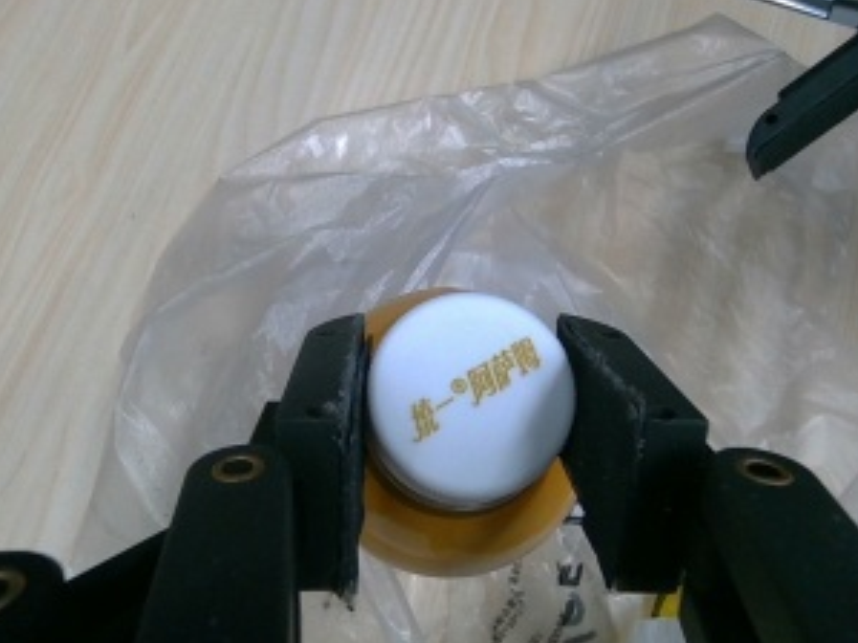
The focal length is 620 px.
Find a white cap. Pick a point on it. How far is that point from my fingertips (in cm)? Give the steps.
Where the fingertips would meet: pixel (464, 363), depth ≈ 11.2 cm
White cap: pixel (472, 391), depth ≈ 9.0 cm
Ahead = object depth − fingertip depth = 9.0 − 11.2 = -2.2 cm
Right of the fingertips ≈ -0.1 cm
Down from the fingertips ≈ 0.3 cm
Distance = √(ahead² + right² + down²) = √((-2.2)² + (-0.1)² + 0.3²) = 2.2 cm
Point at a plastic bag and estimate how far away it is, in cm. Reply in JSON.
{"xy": [552, 190], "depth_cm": 27.6}
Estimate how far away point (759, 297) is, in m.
0.267
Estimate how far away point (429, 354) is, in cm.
9.1
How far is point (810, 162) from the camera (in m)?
0.283
